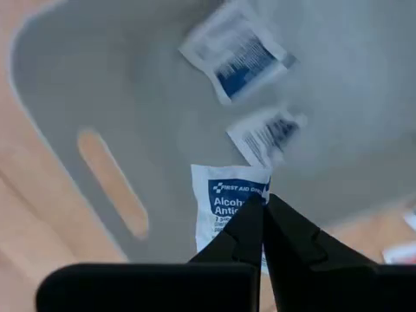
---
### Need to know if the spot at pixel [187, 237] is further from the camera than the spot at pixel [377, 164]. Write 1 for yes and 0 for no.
1

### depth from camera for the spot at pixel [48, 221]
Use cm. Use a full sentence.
The distance from the camera to the spot at pixel [48, 221] is 21.3cm.

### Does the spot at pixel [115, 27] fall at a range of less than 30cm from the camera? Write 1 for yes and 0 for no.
1

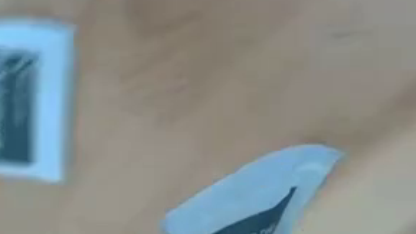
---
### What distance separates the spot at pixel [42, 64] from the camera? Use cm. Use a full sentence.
The spot at pixel [42, 64] is at a depth of 14.1cm.

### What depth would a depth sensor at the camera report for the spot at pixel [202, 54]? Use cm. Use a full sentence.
The picture puts the spot at pixel [202, 54] at a depth of 14.6cm.

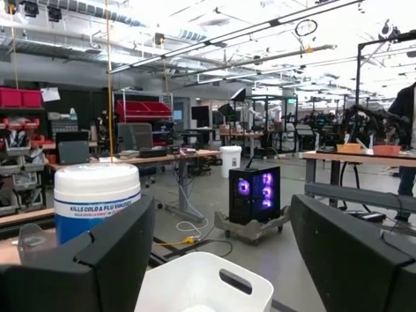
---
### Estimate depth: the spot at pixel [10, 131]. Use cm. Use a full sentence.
The spot at pixel [10, 131] sits 211.1cm from the camera.

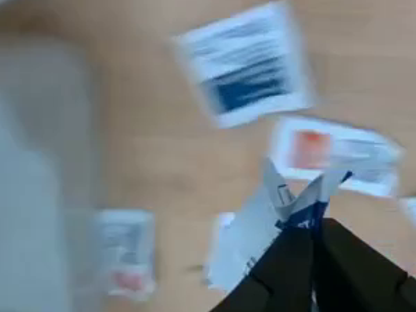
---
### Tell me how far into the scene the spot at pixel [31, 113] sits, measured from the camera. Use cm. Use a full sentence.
The distance from the camera to the spot at pixel [31, 113] comes out to 16.5cm.

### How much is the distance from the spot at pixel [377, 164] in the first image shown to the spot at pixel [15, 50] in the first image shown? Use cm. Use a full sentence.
The Euclidean distance from the spot at pixel [377, 164] in the first image shown to the spot at pixel [15, 50] in the first image shown measures 23.7cm.

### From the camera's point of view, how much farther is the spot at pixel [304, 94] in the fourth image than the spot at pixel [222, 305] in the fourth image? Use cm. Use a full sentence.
The distance from the camera to the spot at pixel [304, 94] in the fourth image exceeds that to the spot at pixel [222, 305] in the fourth image by 14.3cm.

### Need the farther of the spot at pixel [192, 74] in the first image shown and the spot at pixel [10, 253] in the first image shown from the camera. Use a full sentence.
Of the spot at pixel [192, 74] in the first image shown and the spot at pixel [10, 253] in the first image shown, the camera is farther from the spot at pixel [10, 253] in the first image shown.

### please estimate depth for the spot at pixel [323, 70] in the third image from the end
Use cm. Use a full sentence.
Judging by eye, the spot at pixel [323, 70] in the third image from the end is 15.2cm from the camera.

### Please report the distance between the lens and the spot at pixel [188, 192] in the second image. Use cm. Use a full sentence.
The spot at pixel [188, 192] in the second image sits 16.2cm from the camera.

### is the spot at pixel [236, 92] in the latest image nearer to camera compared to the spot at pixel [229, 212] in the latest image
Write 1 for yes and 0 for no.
1

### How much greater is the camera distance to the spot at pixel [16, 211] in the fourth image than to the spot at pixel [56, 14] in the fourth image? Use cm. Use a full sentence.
Compared with the spot at pixel [56, 14] in the fourth image, the spot at pixel [16, 211] in the fourth image is farther from the lens by 5.0cm.

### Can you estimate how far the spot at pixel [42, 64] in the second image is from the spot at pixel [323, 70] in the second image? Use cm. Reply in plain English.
Straight-line distance, the spot at pixel [323, 70] in the second image to the spot at pixel [42, 64] in the second image: 8.7cm.

